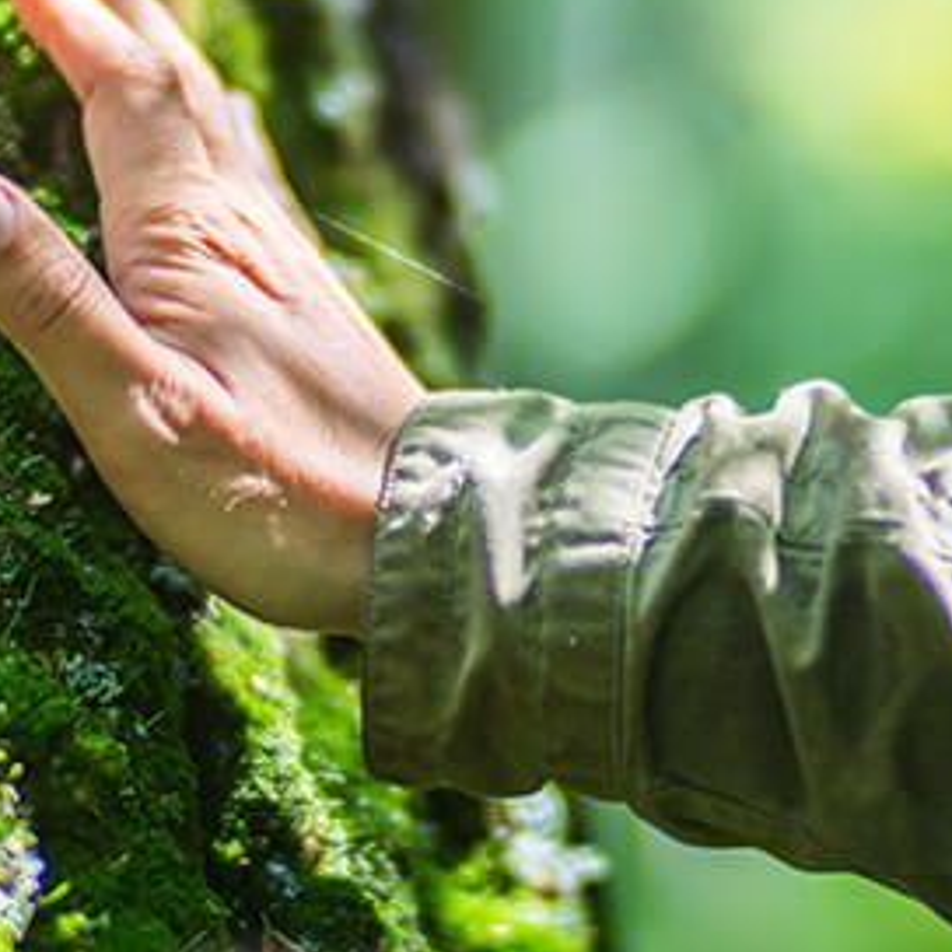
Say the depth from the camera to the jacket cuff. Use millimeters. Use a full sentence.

The distance between the lens and the jacket cuff is 378 millimeters.

